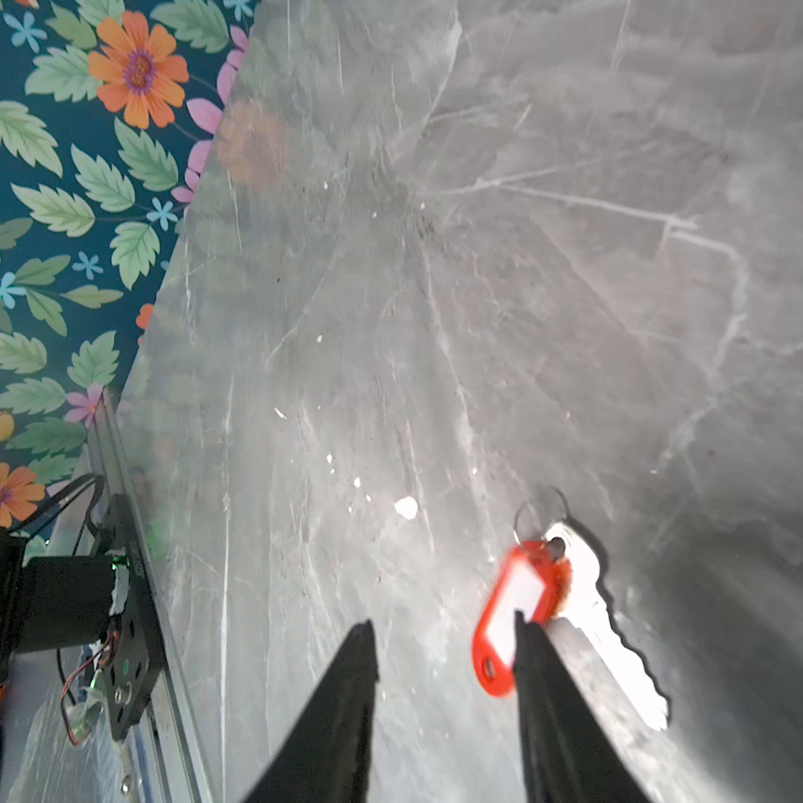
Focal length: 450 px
| forward distance from fingertips along the gripper's pointing direction to the red-tagged key near (529, 589) | 0.035 m. |
| lateral gap from the gripper to the red-tagged key near (529, 589) | Right: 0.028 m. |
